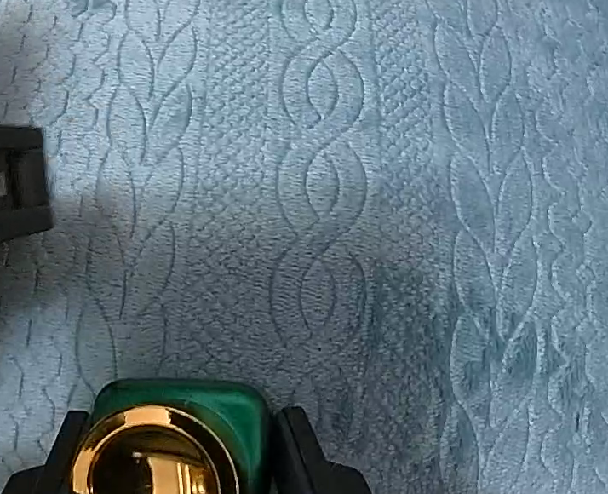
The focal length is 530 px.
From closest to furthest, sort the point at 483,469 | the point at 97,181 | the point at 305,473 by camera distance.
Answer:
1. the point at 305,473
2. the point at 483,469
3. the point at 97,181

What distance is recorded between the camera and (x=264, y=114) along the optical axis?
0.463 feet

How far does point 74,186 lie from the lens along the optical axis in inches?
5.39

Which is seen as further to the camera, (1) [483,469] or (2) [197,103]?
(2) [197,103]

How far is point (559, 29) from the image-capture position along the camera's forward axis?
14.8 cm

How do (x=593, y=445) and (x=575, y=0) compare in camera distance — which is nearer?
(x=593, y=445)

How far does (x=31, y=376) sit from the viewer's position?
4.84 inches

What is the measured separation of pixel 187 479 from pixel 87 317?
0.062 meters

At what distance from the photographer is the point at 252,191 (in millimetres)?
135

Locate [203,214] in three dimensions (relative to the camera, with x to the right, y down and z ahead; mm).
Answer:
(-26, -9, 134)

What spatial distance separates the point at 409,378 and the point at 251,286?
45 mm

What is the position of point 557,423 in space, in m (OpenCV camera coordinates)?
(0.067, 0.042, 0.118)

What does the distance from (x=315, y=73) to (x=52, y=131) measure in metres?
0.080

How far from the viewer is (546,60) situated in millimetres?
145

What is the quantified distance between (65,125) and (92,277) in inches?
1.93

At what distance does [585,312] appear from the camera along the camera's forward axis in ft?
0.411

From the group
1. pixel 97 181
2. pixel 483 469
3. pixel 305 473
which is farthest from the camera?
pixel 97 181

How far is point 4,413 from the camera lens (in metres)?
0.120

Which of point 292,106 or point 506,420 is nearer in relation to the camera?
point 506,420

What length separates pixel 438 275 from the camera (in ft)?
0.422

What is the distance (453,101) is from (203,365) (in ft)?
0.323

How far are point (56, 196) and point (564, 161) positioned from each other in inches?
5.71

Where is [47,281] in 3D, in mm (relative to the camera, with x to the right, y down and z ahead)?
(-69, 9, 130)
